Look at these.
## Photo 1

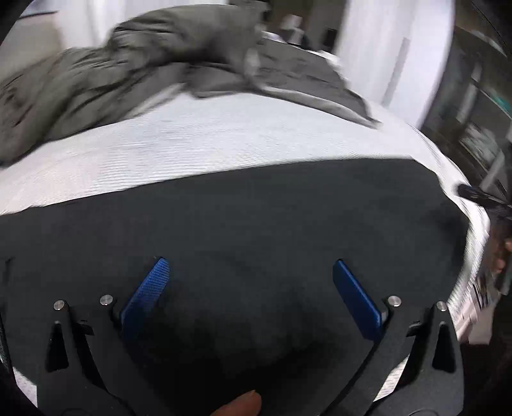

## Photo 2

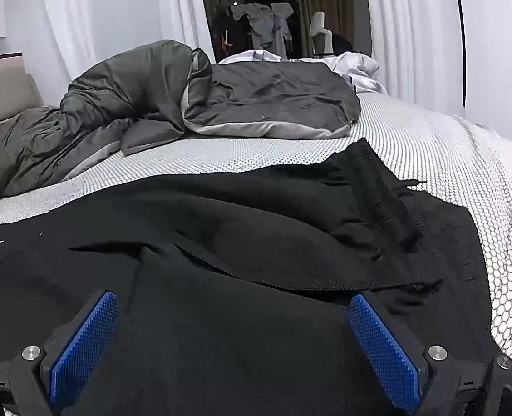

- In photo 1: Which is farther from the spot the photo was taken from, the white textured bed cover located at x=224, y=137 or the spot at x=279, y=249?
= white textured bed cover located at x=224, y=137
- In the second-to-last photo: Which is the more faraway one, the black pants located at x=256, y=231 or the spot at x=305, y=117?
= spot at x=305, y=117
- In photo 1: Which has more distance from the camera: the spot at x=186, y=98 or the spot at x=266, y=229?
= spot at x=186, y=98
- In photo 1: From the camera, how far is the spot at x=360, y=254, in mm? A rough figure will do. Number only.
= 189
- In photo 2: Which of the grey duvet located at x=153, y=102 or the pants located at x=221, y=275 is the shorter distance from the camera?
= pants
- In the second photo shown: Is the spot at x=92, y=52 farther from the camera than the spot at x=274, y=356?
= yes
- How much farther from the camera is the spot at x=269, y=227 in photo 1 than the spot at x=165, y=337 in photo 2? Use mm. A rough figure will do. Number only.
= 32
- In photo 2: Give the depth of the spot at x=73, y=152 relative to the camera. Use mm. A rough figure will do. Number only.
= 717
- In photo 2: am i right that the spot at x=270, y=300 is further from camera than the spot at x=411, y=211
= no
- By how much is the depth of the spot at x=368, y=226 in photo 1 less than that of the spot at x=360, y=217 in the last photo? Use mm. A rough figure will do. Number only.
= 59
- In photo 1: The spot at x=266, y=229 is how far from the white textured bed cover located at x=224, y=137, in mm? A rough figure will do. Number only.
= 223
